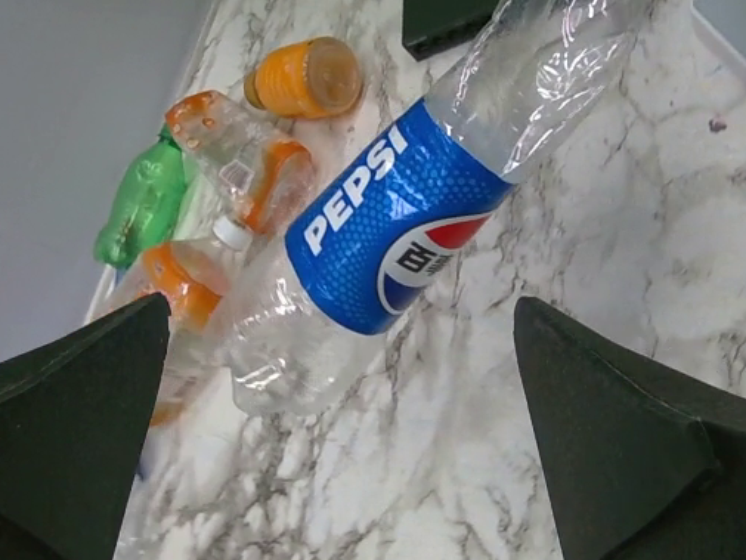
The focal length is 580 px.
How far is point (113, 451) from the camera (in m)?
0.12
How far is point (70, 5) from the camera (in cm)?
61.2
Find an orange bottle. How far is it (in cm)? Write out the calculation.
Pixel: (310, 79)
Edges: (303, 42), (303, 117)
Size in pixels = 117 - 42 = 75 px
Actual size: about 6.0 cm
Depth = focal length * actual size / size in pixels = 580 * 6.0 / 75 = 46.4 cm
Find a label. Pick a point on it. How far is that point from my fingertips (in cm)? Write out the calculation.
Where the fingertips would meet: pixel (340, 311), depth: about 14.9 cm
Label: pixel (370, 244), depth: about 19.0 cm
Forward = object depth - fingertip depth = 19.0 - 14.9 = 4.1 cm
Right of the fingertips: about 0.8 cm
Down from the fingertips: about -1.7 cm
Distance = sqrt(forward^2 + right^2 + down^2) = sqrt(4.1^2 + 0.8^2 + (-1.7)^2) = 4.5 cm
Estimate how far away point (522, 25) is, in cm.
16.7
